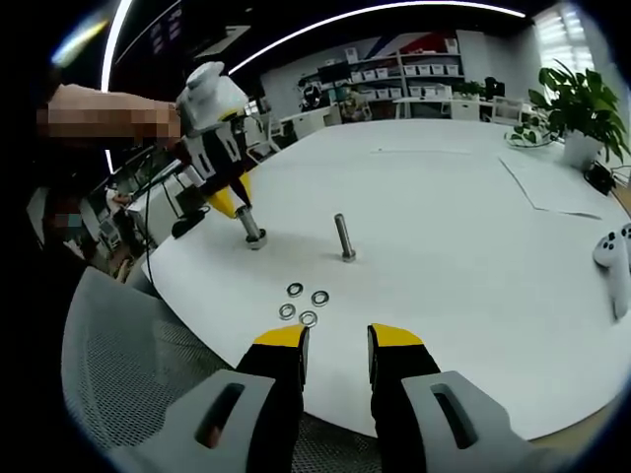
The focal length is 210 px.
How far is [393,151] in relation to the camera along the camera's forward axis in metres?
0.525

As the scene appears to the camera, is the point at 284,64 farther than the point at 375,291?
Yes

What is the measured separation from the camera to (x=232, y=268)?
290 millimetres

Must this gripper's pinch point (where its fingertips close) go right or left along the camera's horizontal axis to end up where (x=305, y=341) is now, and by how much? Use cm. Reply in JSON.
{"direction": "left", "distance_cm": 2.4}

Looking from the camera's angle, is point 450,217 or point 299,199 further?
point 299,199

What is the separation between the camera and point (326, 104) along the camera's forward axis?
4.038 meters

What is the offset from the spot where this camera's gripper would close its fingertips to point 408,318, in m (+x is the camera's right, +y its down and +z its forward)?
(0.060, 0.020, 0.041)

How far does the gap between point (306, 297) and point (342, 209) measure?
172mm

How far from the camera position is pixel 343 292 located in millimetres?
212

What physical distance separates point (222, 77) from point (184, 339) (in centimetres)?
32.0

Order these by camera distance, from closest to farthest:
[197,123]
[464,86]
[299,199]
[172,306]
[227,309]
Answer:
[197,123] < [227,309] < [172,306] < [299,199] < [464,86]

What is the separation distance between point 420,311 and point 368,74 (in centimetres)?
571.4

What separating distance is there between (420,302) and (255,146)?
259.3 centimetres

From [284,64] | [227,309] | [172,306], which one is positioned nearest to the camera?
[227,309]

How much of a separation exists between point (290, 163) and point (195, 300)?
538 mm

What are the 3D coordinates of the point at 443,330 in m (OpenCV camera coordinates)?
(0.099, 0.083, 0.149)

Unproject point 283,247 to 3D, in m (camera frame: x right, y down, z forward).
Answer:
(-0.068, 0.018, 0.300)

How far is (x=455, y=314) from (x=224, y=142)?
0.342m

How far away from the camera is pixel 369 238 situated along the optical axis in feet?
0.883

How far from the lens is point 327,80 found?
3290 millimetres

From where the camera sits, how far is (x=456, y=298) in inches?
6.61

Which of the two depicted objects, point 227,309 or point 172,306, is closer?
point 227,309

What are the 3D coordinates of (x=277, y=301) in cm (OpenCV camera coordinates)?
(-5.9, 7.4, 22.3)

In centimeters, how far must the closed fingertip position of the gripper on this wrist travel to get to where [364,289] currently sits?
8.5

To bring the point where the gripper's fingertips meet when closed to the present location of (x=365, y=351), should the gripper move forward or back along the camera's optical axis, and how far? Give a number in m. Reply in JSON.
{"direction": "forward", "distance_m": 0.028}

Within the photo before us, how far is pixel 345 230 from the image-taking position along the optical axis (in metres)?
0.223

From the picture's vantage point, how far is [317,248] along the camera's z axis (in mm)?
279
